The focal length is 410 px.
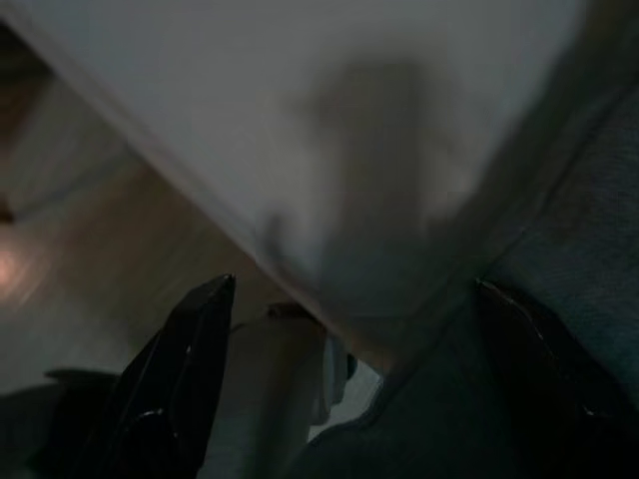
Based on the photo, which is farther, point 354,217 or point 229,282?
point 354,217

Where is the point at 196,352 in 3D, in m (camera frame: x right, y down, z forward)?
(-0.024, 0.023, 0.080)

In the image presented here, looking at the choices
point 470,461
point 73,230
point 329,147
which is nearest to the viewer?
point 470,461

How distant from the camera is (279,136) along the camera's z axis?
0.16m

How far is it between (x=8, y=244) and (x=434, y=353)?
1033mm

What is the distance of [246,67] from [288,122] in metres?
0.03

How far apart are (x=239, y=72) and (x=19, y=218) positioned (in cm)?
93.1

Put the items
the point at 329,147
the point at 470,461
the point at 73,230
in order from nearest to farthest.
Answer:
the point at 470,461 < the point at 329,147 < the point at 73,230

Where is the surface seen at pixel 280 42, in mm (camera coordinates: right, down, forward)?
(-16, -76, 160)

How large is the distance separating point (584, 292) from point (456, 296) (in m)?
0.04

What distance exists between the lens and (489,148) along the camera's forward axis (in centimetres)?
14.3

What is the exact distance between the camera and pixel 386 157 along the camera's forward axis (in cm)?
15.4

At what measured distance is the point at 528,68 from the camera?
137 mm

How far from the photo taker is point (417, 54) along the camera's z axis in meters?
0.15

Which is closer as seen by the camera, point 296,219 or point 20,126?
point 296,219

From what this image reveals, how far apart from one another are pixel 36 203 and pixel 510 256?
100.8 centimetres

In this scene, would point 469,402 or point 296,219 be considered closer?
point 469,402

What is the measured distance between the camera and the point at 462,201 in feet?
0.48

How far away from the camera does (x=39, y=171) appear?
33.79 inches

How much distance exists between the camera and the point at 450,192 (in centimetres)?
14.8

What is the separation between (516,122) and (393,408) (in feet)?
0.34

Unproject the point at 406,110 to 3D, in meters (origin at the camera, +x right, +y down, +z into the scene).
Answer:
(0.032, -0.046, 0.150)

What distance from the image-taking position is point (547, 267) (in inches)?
3.86
